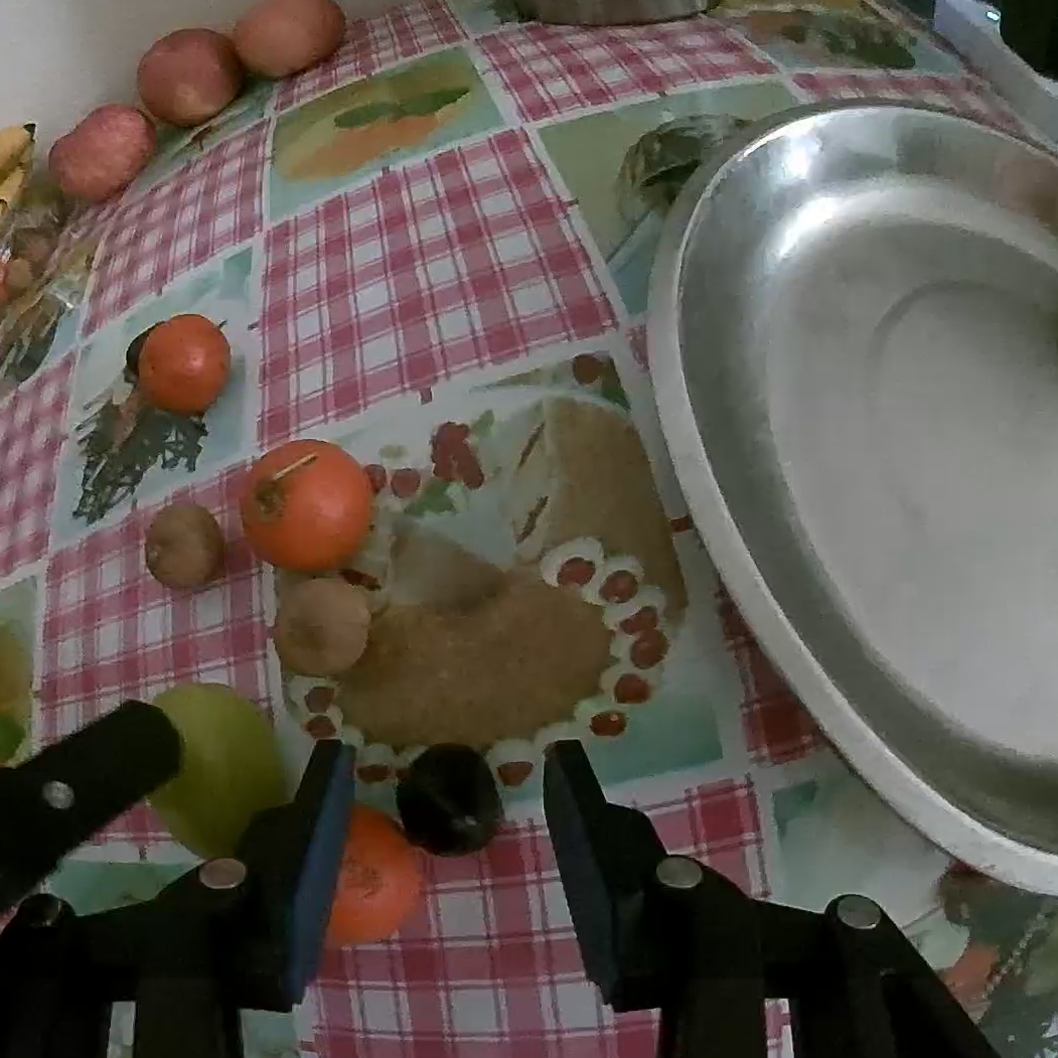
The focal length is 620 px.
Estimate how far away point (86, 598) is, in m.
0.216
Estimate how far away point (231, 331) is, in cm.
22.2
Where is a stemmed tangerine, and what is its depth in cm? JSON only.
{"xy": [307, 504], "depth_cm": 15.1}
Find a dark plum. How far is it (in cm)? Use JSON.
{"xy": [448, 801], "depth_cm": 12.8}
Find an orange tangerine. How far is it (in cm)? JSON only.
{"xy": [370, 880], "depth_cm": 11.9}
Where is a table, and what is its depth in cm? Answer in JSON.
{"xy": [446, 241], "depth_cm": 19.3}
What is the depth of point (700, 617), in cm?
13.7
